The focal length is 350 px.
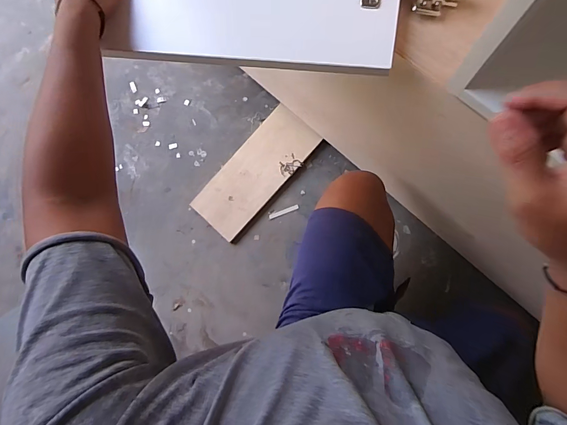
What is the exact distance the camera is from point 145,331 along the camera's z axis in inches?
11.39

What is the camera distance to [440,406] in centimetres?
26.4

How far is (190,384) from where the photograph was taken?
260 mm

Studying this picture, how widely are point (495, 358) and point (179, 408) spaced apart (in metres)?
0.61

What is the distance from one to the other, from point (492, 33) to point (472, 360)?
0.56m

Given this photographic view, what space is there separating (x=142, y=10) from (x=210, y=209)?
555 mm

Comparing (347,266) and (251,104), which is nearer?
(347,266)

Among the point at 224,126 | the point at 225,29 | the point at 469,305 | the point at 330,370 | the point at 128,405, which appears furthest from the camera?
the point at 224,126

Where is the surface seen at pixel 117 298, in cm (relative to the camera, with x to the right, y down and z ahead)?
(-13.5, 7.0, 28.0)

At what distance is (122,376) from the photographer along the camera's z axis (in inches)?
9.34

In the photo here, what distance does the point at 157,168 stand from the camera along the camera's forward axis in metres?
1.04

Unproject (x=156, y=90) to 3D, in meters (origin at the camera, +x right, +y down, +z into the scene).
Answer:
(-0.396, -0.382, 1.078)

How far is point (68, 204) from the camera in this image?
31.6 cm

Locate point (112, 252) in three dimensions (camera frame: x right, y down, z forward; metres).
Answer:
(-0.149, 0.035, 0.301)

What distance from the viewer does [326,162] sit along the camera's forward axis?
96.8 centimetres

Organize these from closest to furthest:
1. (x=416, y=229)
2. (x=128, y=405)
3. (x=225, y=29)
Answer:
(x=128, y=405)
(x=225, y=29)
(x=416, y=229)

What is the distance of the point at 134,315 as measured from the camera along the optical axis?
28.3cm

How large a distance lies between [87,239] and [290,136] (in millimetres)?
737

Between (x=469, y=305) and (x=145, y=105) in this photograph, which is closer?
(x=469, y=305)

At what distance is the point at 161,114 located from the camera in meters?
1.07

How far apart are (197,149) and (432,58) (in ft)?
2.50

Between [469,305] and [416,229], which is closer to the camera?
[469,305]

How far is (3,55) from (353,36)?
129.3cm
